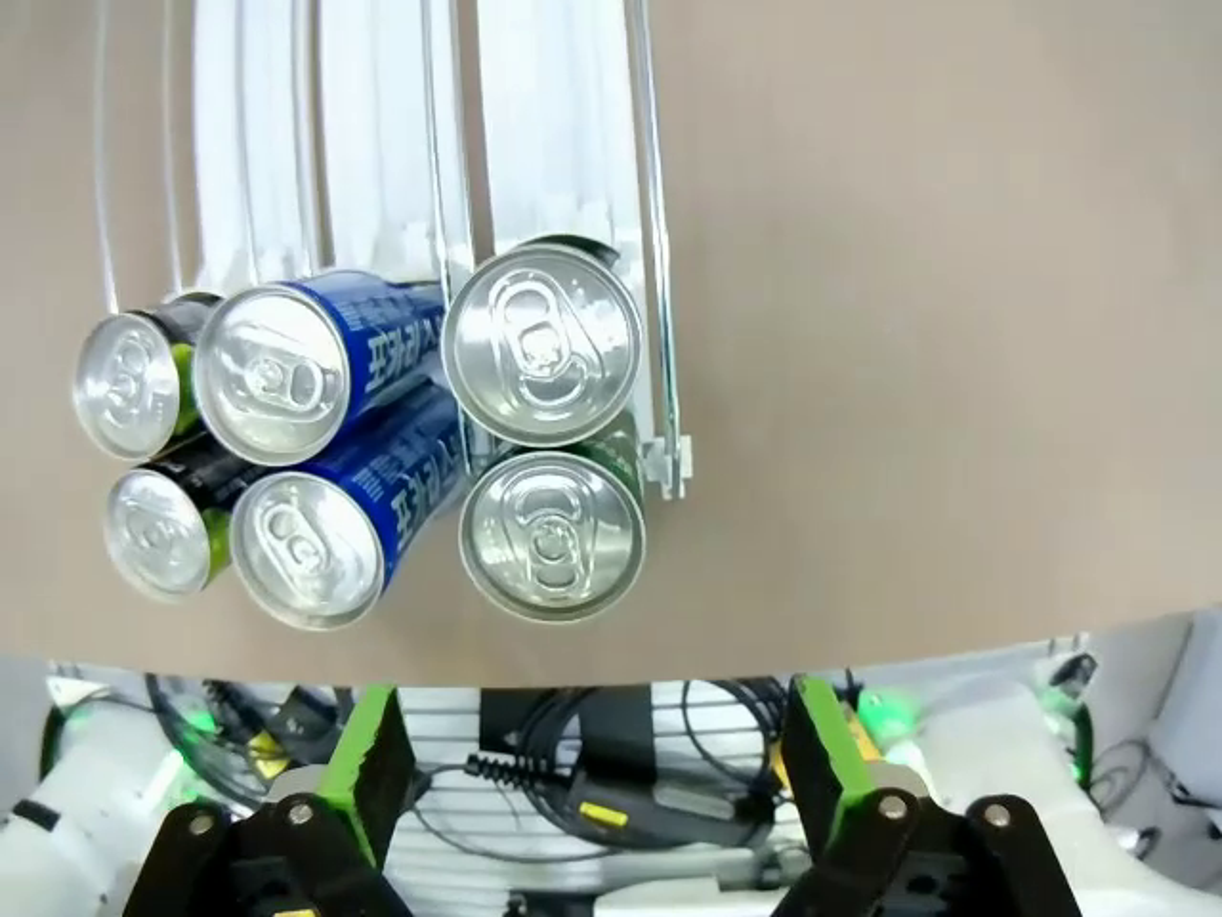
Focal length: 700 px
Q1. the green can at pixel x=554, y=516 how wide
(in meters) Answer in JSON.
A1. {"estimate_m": 0.053}

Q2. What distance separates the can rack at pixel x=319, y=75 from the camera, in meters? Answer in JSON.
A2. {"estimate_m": 0.267}

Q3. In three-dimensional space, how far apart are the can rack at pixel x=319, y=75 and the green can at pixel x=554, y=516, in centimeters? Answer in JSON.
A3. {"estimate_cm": 24.5}

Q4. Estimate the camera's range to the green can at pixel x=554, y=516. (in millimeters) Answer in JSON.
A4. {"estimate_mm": 187}

